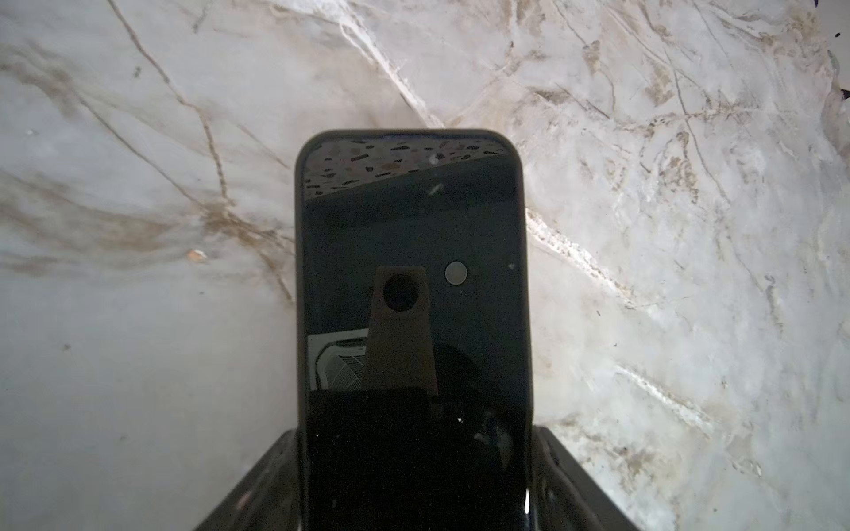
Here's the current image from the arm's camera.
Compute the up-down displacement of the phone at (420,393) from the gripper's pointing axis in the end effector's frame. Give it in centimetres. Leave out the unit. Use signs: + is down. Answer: -1.9
